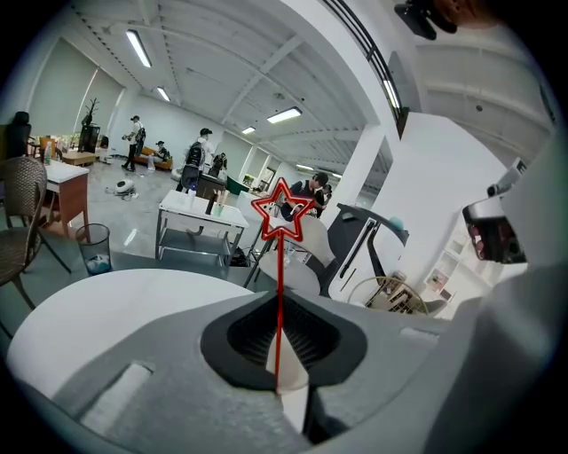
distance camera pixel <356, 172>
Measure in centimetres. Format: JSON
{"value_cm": 161.6}

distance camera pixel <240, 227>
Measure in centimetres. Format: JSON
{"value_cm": 114.7}

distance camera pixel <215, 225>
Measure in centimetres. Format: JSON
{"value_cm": 102.4}

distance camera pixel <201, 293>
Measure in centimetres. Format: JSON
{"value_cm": 23.4}

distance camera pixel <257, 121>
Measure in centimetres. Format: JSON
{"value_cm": 373.5}

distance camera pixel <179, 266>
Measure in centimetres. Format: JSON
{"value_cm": 97.8}

